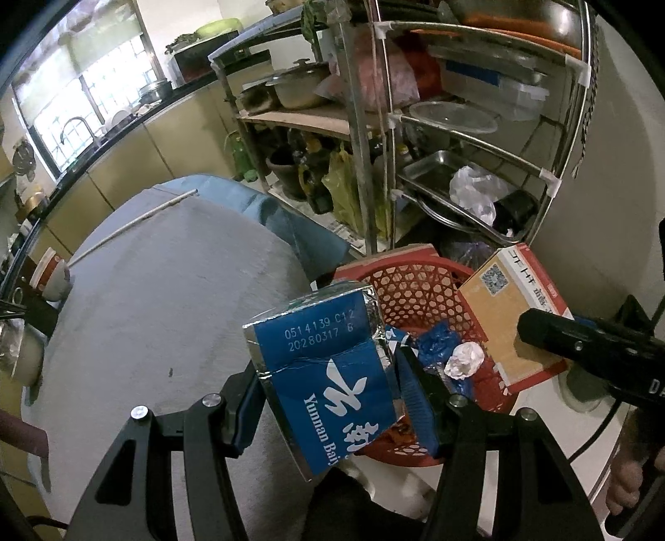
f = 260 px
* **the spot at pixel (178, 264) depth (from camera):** 12.0 inches
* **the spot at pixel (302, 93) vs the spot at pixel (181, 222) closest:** The spot at pixel (181, 222)
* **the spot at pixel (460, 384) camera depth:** 10.8 inches
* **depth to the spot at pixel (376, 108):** 15.8 inches
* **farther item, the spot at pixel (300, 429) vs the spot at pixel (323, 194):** The spot at pixel (323, 194)
